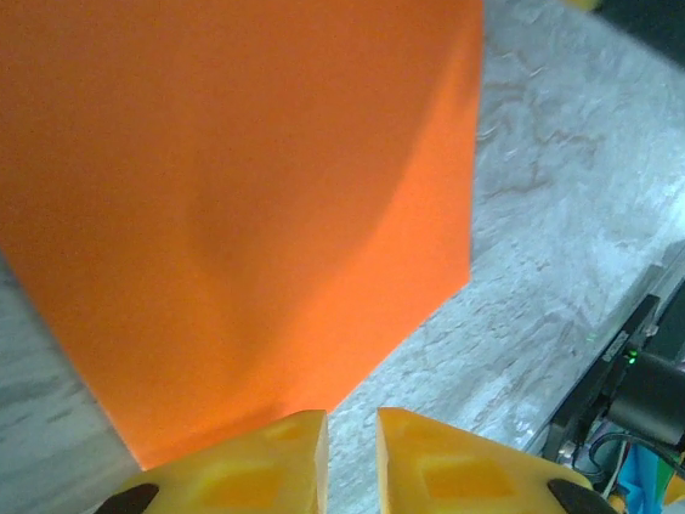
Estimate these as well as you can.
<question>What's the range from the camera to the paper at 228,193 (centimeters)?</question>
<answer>7.4</answer>
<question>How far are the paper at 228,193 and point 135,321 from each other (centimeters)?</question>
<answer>2.4</answer>
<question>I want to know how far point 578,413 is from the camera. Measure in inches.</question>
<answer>13.2</answer>
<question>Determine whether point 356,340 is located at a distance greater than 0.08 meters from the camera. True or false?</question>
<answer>True.</answer>
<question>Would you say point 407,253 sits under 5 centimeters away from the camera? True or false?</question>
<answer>False.</answer>
